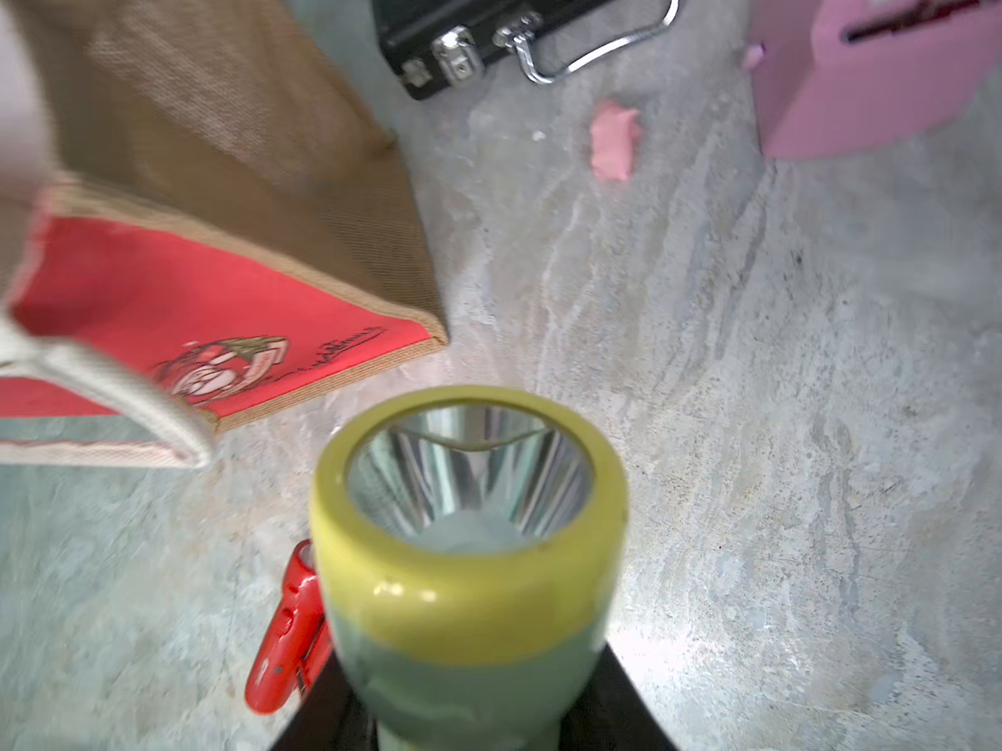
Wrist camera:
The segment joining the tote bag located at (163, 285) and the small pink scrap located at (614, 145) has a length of 10.7 in.
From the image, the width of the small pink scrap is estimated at 1.2 in.
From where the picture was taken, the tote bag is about 7.0 in away.
